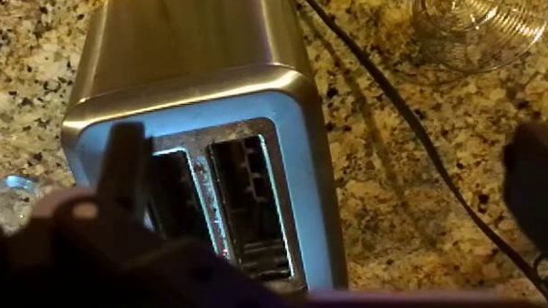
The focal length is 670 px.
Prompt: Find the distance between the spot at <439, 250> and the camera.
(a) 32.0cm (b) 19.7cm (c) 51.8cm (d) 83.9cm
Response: (d) 83.9cm

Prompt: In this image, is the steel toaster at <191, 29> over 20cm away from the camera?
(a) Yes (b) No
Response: (a) Yes

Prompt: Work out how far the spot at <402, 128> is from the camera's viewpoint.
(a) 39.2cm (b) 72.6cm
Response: (b) 72.6cm

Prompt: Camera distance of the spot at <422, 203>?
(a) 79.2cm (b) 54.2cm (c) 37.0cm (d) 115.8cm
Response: (a) 79.2cm

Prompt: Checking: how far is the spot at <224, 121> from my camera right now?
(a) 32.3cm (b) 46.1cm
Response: (b) 46.1cm

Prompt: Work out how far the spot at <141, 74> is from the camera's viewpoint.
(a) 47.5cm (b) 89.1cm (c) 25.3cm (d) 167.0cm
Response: (a) 47.5cm

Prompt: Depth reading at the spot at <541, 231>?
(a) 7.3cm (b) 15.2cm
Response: (b) 15.2cm

